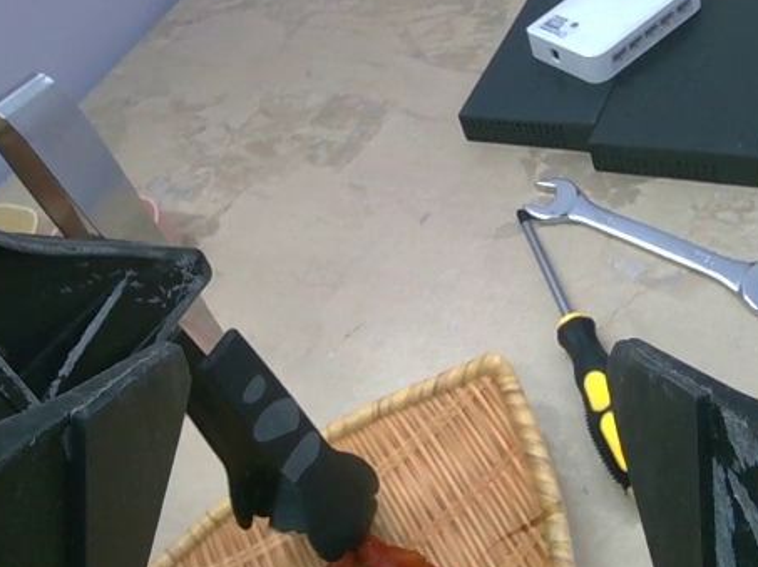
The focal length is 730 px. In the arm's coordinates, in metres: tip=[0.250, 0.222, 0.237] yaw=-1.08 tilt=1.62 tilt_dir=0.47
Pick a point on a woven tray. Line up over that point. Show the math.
Woven tray: pixel (472, 440)
Going straight down, the gripper lands: below the image
Error right in the image ≈ -0.031 m
Error up in the image ≈ 0.101 m
Image right, in the arm's axes = (cos(yaw), sin(yaw)) = (cos(-1.08), sin(-1.08)) = (0.471, -0.882)
Image up, in the arm's axes = (-sin(yaw), cos(yaw)) = (0.882, 0.471)
Move = error right × image right + error up × image up = -0.031 × (0.471, -0.882) + 0.101 × (0.882, 0.471) = (0.074, 0.075) m
Target = tip + move = (0.250, 0.222) + (0.074, 0.075) = (0.324, 0.297) m
Length of the move = √(0.074² + 0.075²) = 0.105 m
Lined up before moving (within 0.02 m)? 0.105 ≥ 0.02, so no
